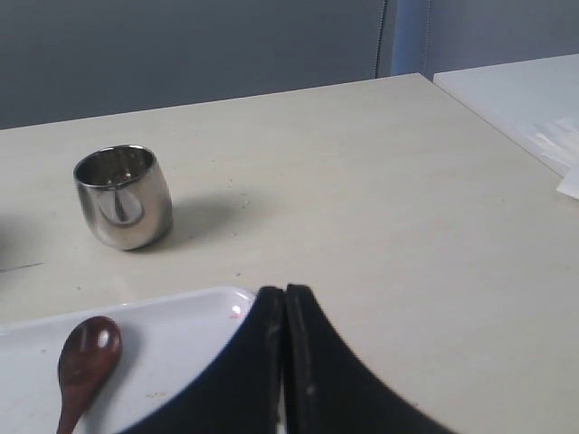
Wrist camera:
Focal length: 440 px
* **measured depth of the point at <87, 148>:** 56 cm
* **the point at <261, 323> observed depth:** 9 cm
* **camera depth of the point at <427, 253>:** 36 cm
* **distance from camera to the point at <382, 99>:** 60 cm
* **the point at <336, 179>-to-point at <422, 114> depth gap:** 10 cm
